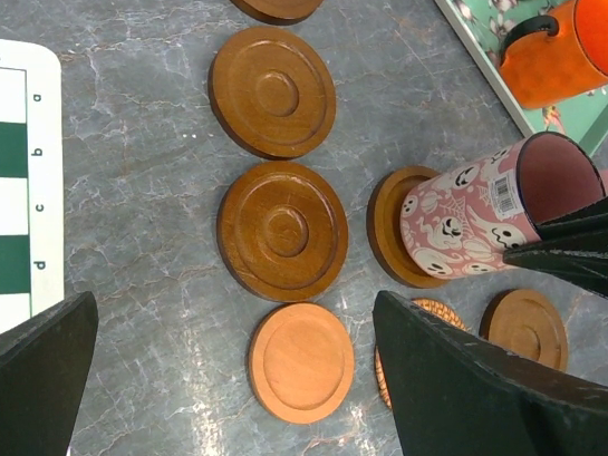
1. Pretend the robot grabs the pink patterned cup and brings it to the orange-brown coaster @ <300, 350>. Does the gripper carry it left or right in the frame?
Left
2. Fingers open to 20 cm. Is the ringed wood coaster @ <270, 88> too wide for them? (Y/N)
N
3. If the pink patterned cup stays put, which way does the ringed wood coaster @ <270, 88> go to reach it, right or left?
Right
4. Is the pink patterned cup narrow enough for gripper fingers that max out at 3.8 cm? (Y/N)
N
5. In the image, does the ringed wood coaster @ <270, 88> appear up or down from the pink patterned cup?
Up
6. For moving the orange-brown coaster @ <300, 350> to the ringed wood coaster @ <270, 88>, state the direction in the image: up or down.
Up
